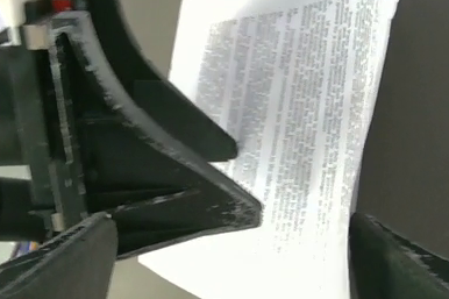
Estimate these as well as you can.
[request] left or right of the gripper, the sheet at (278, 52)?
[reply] Right.
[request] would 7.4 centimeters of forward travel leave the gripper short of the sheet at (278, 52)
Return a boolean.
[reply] True
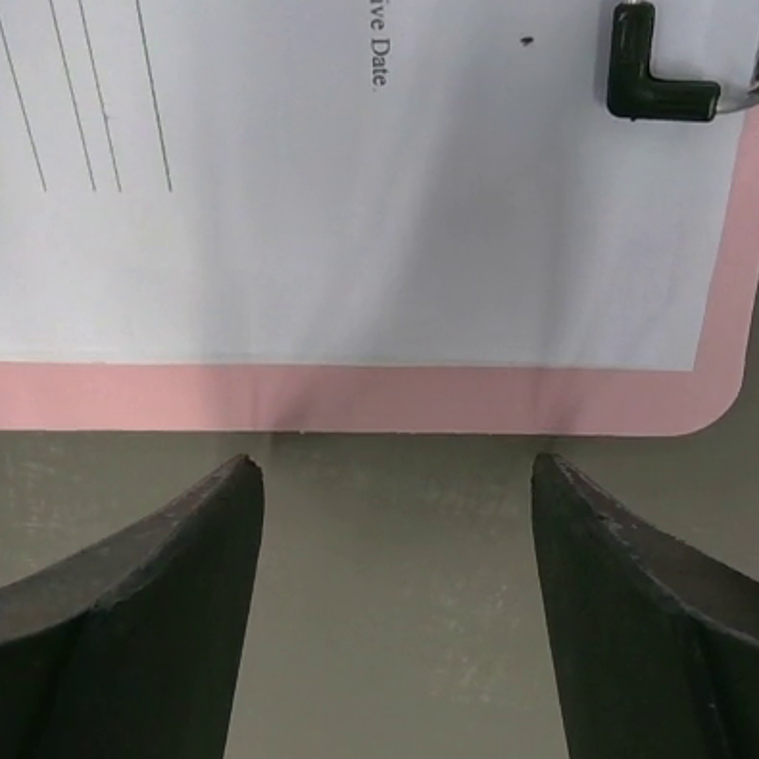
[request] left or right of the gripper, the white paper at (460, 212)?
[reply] Right.
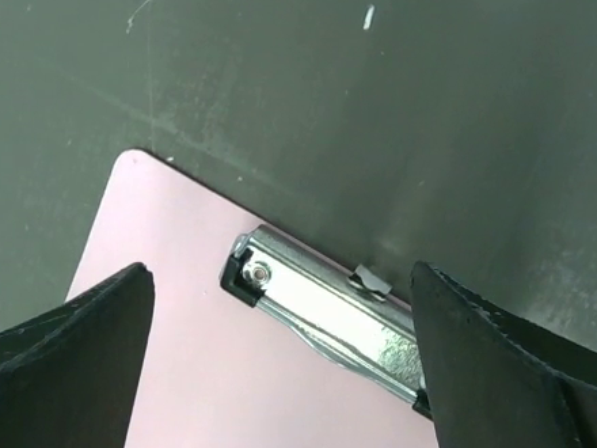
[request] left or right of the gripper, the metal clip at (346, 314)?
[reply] Right.
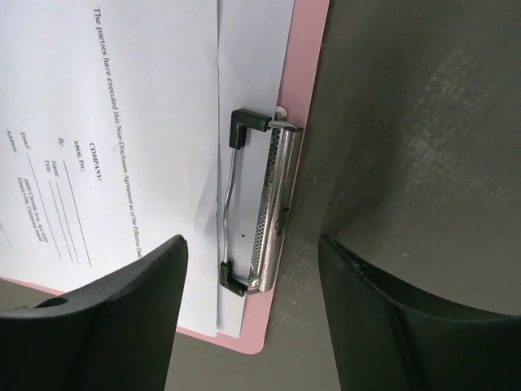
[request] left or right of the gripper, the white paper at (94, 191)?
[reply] Left.
